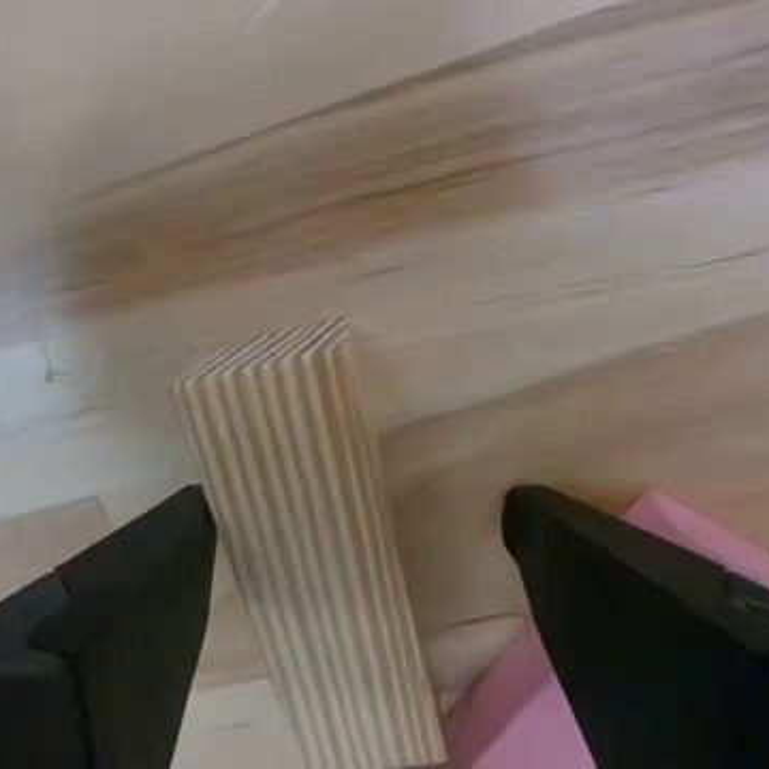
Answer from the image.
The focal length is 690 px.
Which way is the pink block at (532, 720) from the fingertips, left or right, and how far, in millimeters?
24 millimeters right, roughly.
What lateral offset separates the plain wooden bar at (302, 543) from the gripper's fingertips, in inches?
Probably 0.4 inches left.
